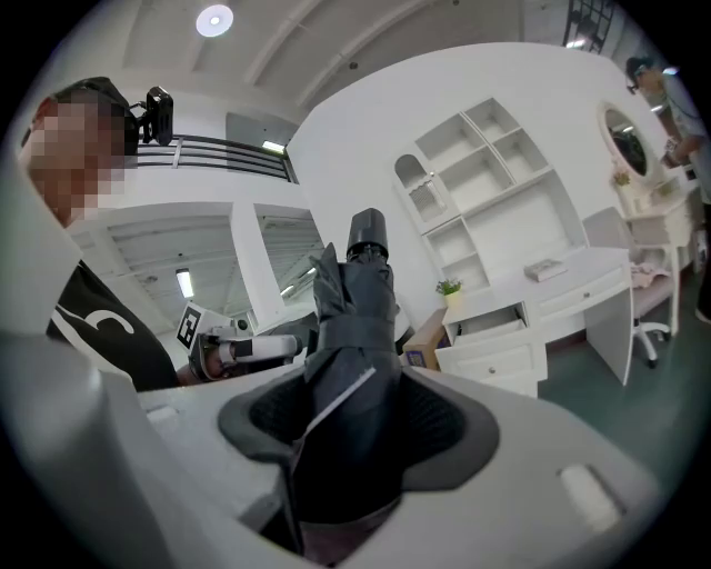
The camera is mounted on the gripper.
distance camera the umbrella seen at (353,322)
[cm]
9.6 centimetres

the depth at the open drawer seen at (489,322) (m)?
1.047 metres

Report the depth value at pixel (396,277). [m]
1.575 metres

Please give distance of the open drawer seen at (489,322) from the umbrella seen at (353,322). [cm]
141.0 centimetres

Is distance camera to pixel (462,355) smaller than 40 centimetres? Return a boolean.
false

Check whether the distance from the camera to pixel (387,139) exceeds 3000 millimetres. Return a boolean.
false

